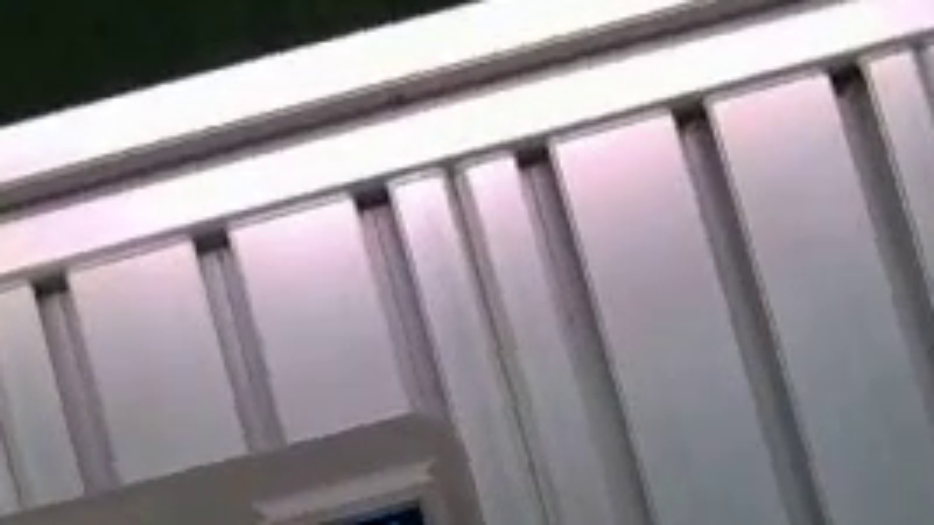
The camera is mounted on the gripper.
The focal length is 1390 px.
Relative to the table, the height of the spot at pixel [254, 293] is 0.0 cm.
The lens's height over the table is 32.7 cm.
